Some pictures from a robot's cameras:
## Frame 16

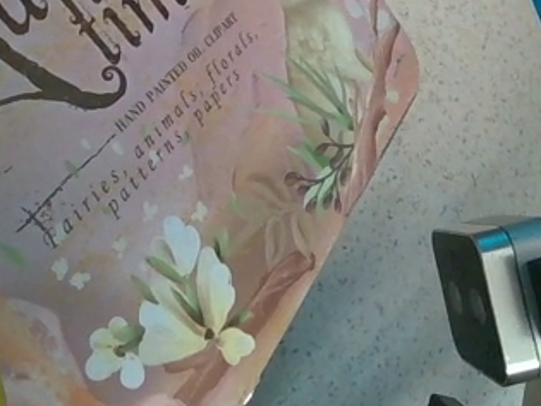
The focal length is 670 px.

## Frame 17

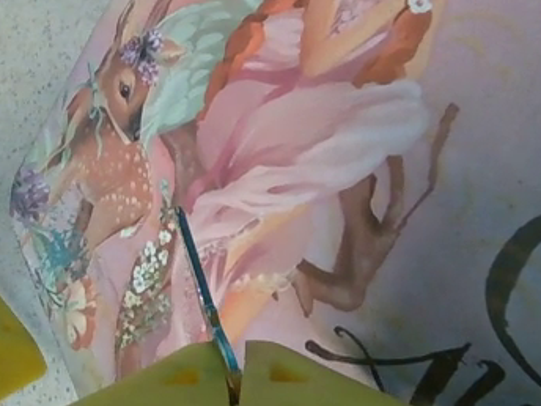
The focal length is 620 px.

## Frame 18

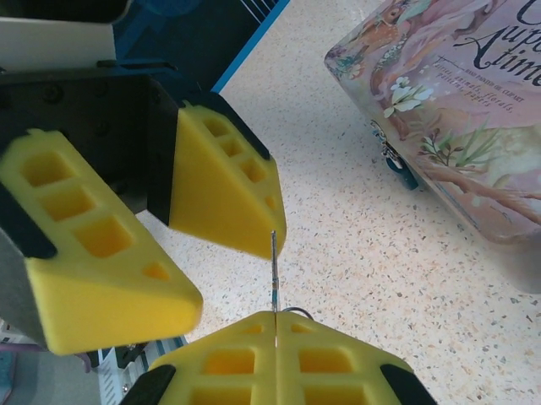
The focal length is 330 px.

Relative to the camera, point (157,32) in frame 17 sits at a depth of 0.147 metres.
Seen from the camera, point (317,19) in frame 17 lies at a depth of 0.116 metres.
